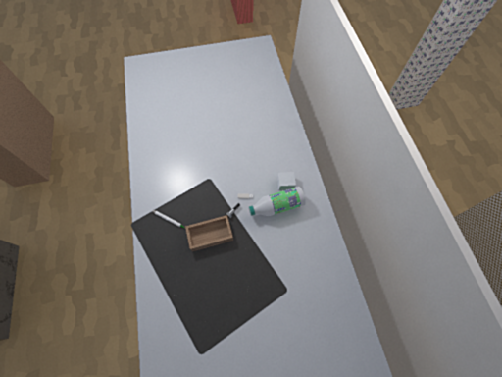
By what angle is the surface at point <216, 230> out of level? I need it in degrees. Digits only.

0

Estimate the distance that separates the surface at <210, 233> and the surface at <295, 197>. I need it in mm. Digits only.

276

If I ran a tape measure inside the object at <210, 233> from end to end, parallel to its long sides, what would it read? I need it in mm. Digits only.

113

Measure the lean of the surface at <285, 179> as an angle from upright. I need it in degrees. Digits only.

90

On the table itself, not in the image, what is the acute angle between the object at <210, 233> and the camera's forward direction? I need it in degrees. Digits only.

74

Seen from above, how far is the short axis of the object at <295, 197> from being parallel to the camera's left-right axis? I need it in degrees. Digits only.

72

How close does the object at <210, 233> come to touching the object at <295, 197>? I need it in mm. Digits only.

69

